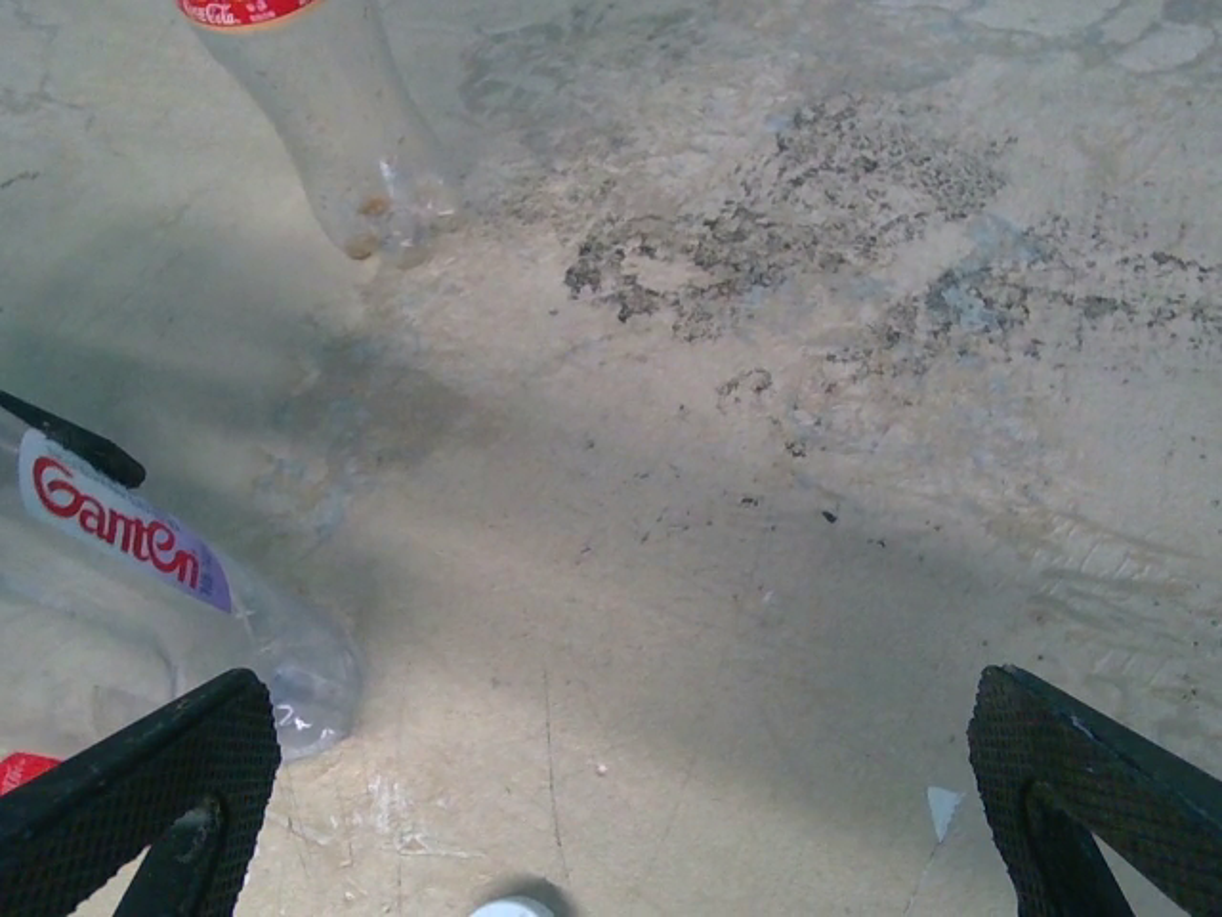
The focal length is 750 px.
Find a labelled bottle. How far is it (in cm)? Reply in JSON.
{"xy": [312, 58], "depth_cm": 24.4}
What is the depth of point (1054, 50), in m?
0.340
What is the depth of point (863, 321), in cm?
28.8
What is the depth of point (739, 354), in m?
0.289
